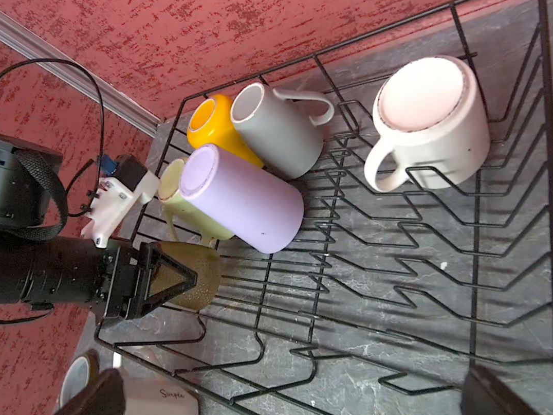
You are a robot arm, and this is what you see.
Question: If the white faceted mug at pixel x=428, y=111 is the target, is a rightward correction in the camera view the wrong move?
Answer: no

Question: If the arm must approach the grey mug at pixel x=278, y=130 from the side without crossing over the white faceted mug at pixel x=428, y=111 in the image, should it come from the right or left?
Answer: left

